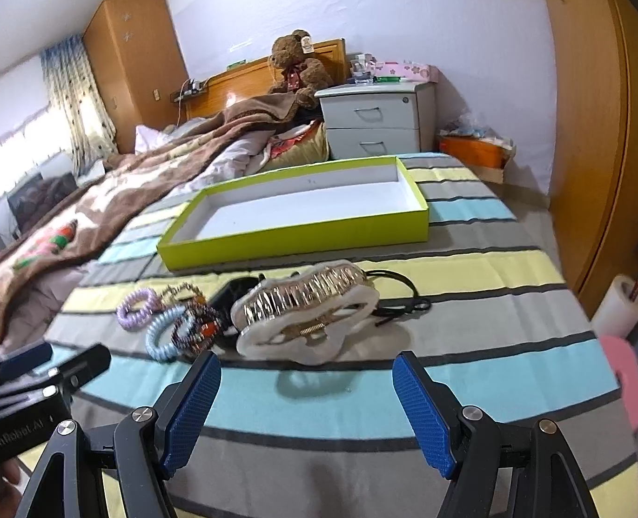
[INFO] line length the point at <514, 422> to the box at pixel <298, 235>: 22 centimeters
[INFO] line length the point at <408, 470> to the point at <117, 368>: 23 centimeters
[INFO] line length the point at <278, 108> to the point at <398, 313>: 122 centimeters
